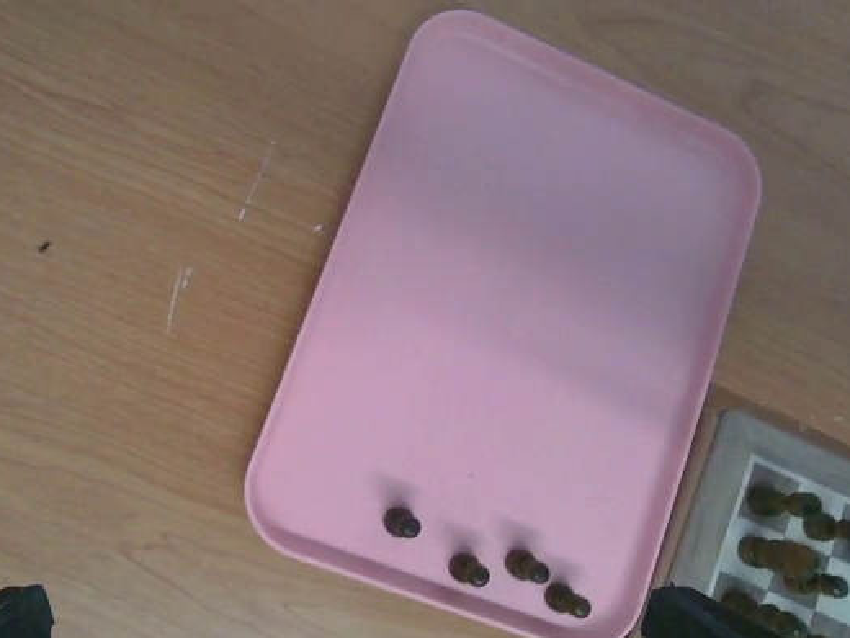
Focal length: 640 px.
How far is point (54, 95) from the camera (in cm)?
32.2
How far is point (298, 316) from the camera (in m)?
0.33
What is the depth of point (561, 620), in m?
0.34
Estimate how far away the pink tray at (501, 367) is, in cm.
35.6
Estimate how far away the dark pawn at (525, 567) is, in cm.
31.3
